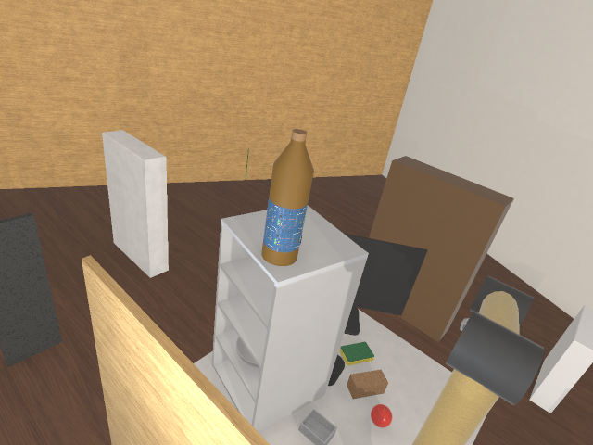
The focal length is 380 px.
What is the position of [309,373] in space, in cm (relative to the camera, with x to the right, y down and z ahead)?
(4.1, 45.6, 115.0)

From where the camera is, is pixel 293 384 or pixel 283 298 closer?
pixel 283 298

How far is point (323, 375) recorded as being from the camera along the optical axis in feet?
3.978

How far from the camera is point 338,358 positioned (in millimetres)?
1346

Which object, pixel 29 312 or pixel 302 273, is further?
pixel 29 312

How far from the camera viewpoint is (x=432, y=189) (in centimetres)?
218.5

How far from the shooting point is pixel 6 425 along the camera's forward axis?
1.633 metres

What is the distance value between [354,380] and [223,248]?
25.70 inches

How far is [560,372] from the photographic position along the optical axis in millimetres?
2021

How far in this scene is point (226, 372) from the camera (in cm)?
130.2

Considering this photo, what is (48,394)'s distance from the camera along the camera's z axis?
1778 mm

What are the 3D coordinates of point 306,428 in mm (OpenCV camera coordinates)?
(29, 624, 1149)

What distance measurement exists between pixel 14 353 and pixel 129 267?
0.863 metres

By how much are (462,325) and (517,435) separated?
1298mm

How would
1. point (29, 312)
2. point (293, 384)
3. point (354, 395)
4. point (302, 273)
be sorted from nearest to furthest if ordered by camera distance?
point (302, 273) < point (293, 384) < point (354, 395) < point (29, 312)

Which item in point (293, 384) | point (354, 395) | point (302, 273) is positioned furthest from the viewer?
point (354, 395)

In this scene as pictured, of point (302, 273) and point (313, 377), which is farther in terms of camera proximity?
point (313, 377)

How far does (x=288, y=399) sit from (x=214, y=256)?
183.8cm

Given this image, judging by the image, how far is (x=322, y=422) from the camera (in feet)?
3.918

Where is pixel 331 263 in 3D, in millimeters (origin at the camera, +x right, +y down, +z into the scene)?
(85, 101, 930)

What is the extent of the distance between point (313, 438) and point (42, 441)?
1.247m

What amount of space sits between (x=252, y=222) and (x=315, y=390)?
61.1 centimetres

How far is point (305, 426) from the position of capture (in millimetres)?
1150
